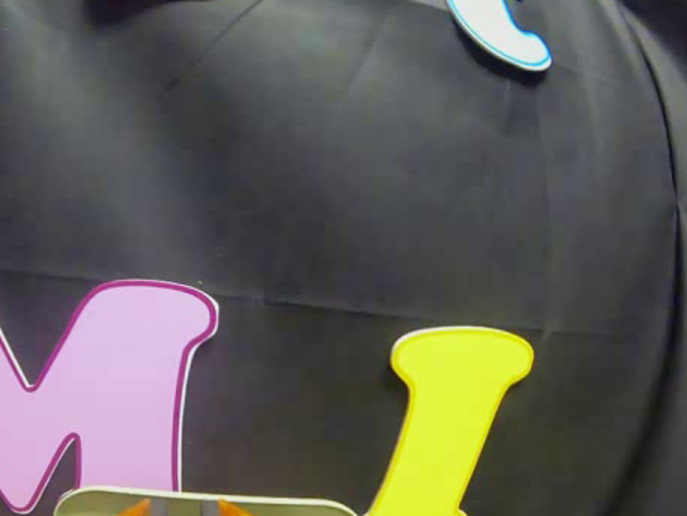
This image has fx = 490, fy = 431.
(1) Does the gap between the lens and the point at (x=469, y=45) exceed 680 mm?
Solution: nope
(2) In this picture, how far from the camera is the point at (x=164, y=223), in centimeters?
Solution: 40.1
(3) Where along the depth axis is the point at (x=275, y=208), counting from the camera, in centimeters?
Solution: 42.8
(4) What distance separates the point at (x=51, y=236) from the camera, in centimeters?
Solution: 37.1
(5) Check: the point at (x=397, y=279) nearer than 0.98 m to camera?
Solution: yep
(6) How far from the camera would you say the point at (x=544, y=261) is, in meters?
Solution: 0.498
